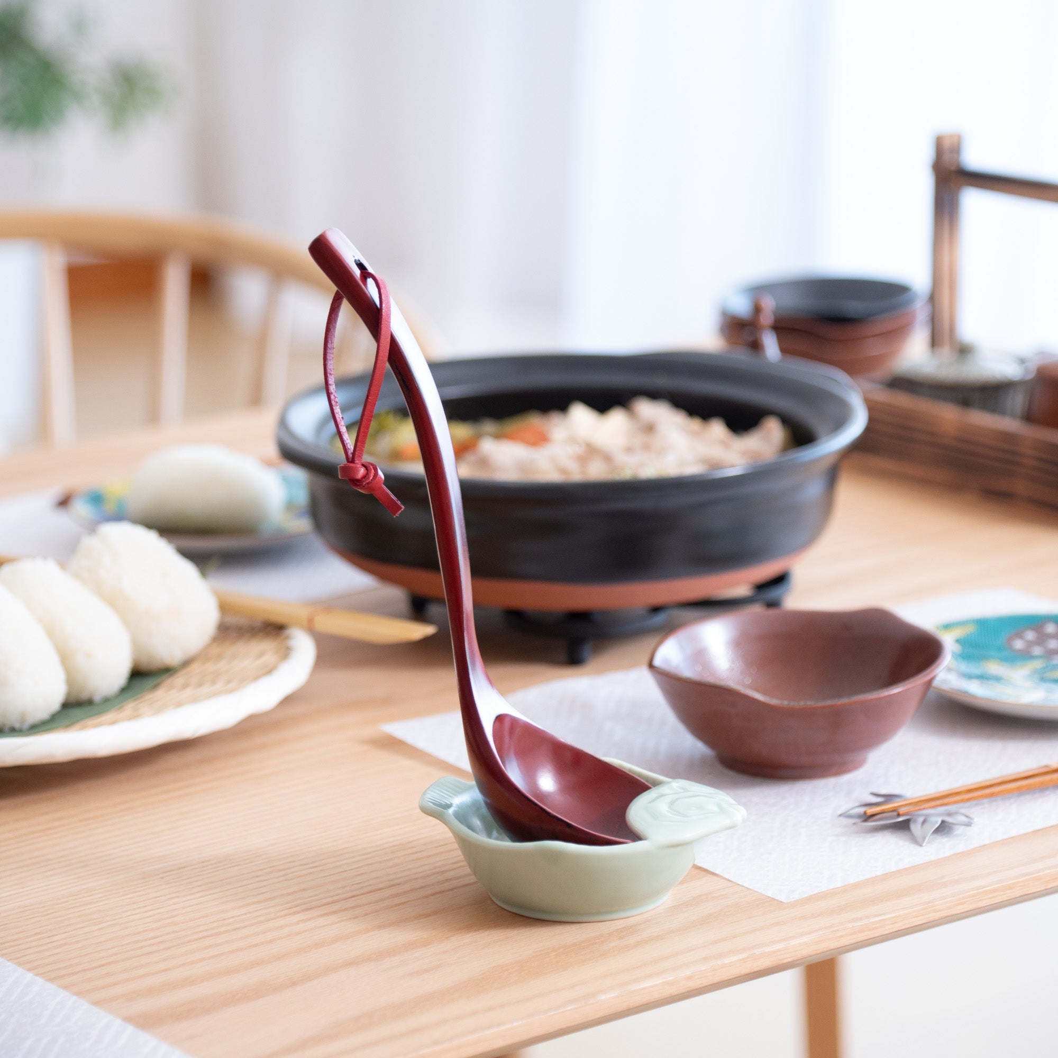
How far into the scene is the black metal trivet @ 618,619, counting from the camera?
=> about 101.2 centimeters
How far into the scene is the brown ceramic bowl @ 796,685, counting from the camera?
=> about 90.8 centimeters
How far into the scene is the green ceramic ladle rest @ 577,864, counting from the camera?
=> about 75.1 centimeters
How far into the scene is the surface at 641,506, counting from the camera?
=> about 95.5 centimeters
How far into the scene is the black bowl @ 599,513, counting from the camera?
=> about 95.6 centimeters
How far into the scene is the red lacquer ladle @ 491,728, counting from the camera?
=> about 79.1 centimeters
